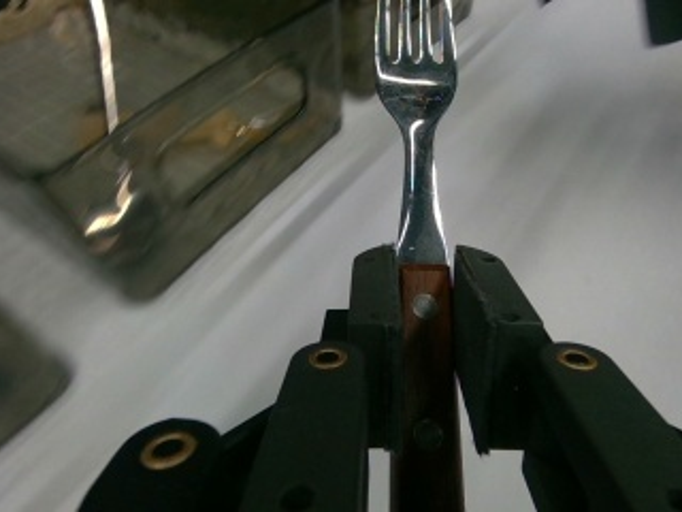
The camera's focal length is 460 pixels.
- Can you see the fork?
- Yes.
- Find the distance between pixel x=674, y=137 and the camera. (in centimeters)
- 25.6 centimetres.
